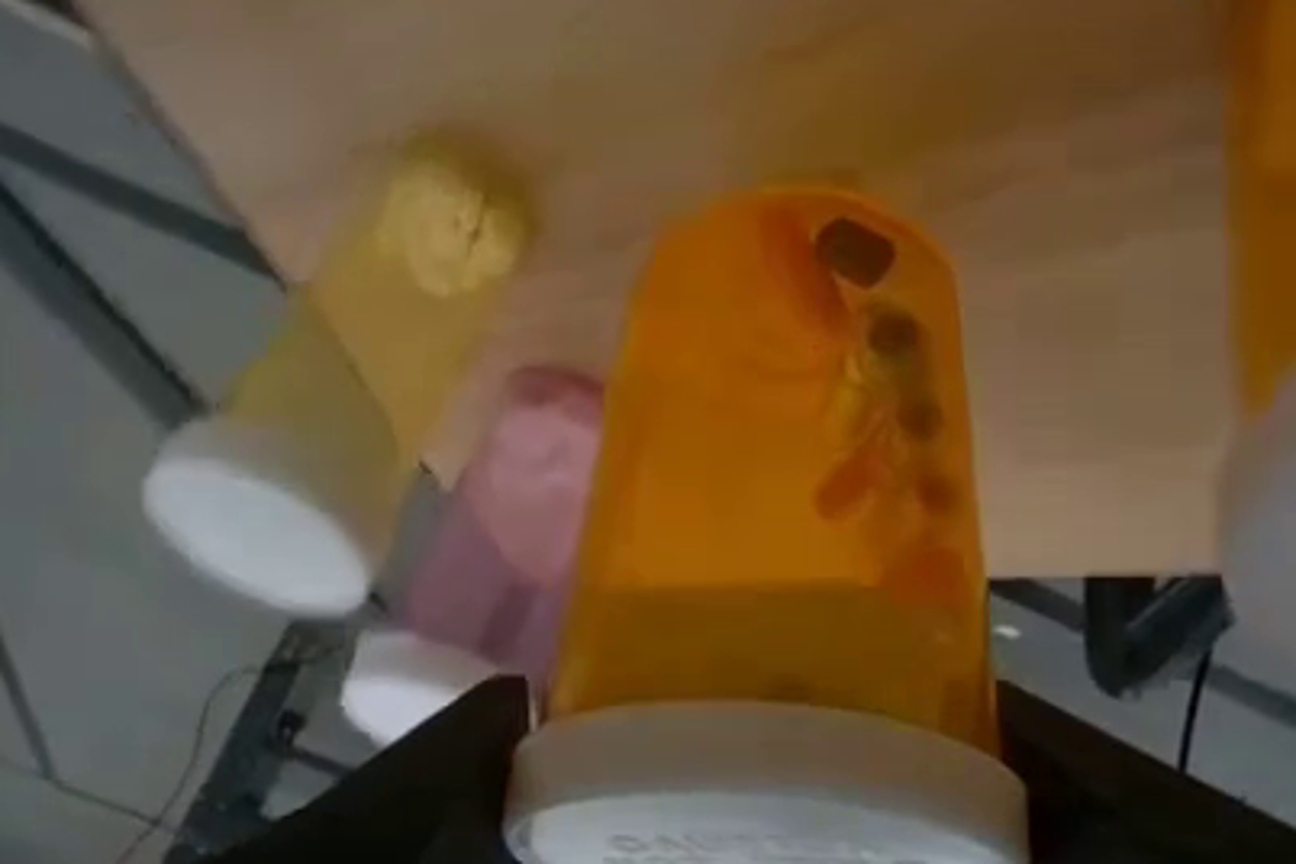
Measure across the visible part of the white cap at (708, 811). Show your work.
Actual size ≈ 4.1 cm
Edge pixels: (511, 797), (1026, 834)
Apparent size = √((1026 − 511)² + (834 − 797)²) = 516 px
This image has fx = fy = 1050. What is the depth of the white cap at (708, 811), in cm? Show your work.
Depth = focal length × actual size ÷ apparent size = 1050 × 4.1 ÷ 516 = 8.3 cm
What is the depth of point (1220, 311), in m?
0.13
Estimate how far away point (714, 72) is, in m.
0.12
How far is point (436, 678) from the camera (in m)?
0.13
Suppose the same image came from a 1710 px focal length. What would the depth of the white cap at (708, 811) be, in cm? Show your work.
Depth = focal length × actual size ÷ apparent size = 1710 × 4.1 ÷ 516 = 13.6 cm
